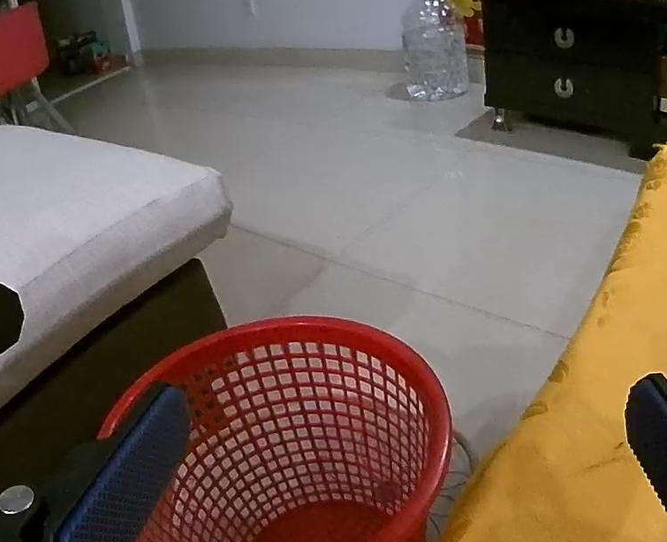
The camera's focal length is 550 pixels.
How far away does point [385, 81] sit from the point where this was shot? Approximately 81.5 in
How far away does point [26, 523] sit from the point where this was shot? Approximately 2.6 in
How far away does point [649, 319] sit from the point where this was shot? Approximately 12.4 in
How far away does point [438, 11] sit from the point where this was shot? Approximately 66.1 in
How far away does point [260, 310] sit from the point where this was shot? Approximately 40.9 in
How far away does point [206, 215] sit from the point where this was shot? Approximately 22.4 in
